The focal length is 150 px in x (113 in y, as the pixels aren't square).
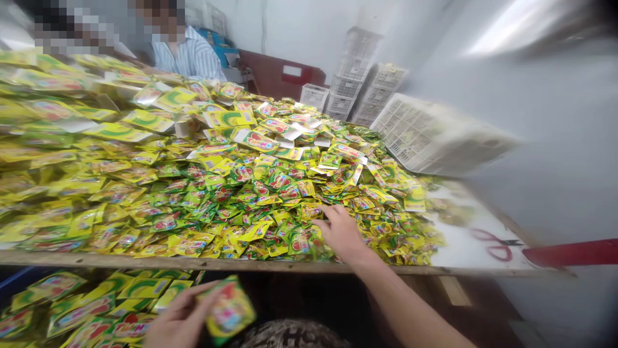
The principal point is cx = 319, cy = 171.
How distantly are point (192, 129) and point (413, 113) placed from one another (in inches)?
36.56

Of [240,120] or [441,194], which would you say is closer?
[240,120]

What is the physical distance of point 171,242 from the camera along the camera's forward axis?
334 mm

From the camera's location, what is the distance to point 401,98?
2.885ft

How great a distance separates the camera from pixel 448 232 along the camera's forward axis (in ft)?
1.724

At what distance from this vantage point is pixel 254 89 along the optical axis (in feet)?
9.937

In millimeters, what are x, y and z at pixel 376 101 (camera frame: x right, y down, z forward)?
(929, -1500, 2473)

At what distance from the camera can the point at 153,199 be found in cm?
37.7

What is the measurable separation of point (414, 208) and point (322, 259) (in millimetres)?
346

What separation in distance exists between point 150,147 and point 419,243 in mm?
824

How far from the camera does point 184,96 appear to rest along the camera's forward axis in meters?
0.484

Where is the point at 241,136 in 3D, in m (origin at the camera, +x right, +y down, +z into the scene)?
(-0.219, -0.130, 0.432)

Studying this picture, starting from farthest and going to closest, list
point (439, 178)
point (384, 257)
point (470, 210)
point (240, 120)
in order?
point (439, 178)
point (470, 210)
point (240, 120)
point (384, 257)

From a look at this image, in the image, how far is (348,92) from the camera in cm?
246.9

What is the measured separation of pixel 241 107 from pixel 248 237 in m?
0.554

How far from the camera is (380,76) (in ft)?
7.117

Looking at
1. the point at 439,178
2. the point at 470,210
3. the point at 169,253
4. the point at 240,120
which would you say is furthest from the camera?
the point at 439,178

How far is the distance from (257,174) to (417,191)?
0.521 meters

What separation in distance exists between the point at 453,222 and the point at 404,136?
55.8 cm

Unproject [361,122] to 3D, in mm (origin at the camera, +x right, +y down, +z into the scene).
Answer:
(809, -1222, 2885)

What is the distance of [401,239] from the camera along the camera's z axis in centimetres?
39.1

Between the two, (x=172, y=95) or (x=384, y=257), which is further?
(x=172, y=95)
